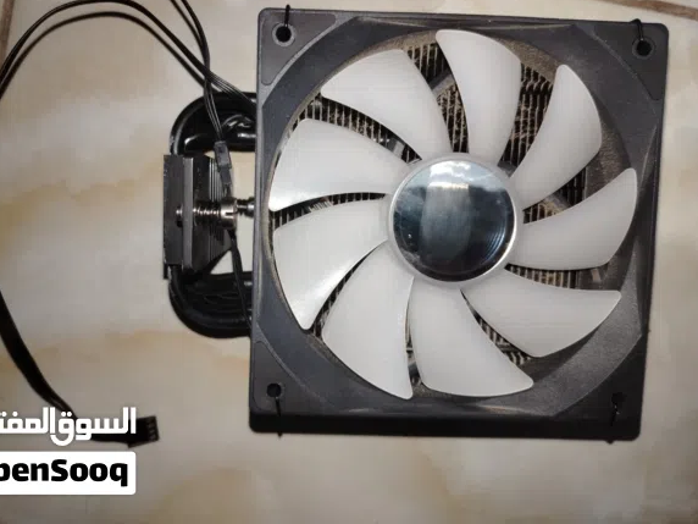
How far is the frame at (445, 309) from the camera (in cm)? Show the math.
Edges: (458, 14), (458, 436)
Actual span ≈ 13.5 cm
Span in pixels = 436 − 14 = 422 px
Focal length ≈ 540 px
Distance from the camera = focal length × actual span ÷ span in pixels = 540 × 13.5 ÷ 422 = 17.3 cm
